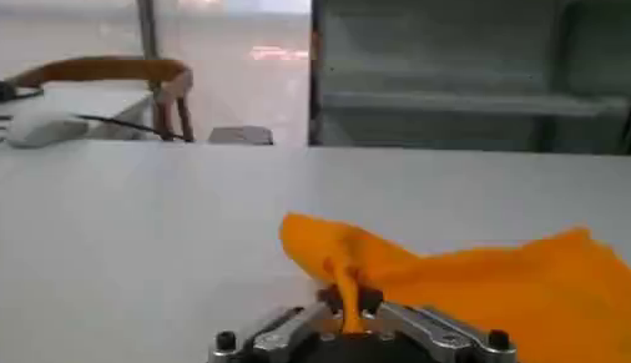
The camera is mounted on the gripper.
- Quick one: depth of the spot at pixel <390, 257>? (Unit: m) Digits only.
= 0.306
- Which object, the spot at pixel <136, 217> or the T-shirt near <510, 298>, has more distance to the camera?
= spot at pixel <136, 217>
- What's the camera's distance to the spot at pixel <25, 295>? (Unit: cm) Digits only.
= 28.6
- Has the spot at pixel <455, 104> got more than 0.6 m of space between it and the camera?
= yes
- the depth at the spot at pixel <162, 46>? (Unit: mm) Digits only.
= 1789
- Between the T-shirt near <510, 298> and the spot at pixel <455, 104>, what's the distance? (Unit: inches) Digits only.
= 42.2
